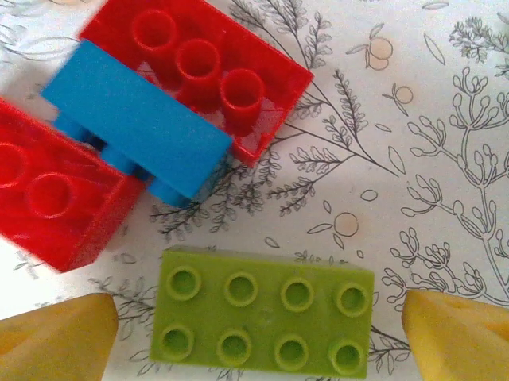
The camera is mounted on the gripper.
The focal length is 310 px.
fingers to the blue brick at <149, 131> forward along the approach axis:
10 millimeters.
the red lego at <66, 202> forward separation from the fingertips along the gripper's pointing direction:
10 millimeters.
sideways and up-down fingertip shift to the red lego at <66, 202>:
56 millimeters left, then 31 millimeters up.
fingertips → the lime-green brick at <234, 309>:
9 millimeters.
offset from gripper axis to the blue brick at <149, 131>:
29 millimeters left, then 52 millimeters up.
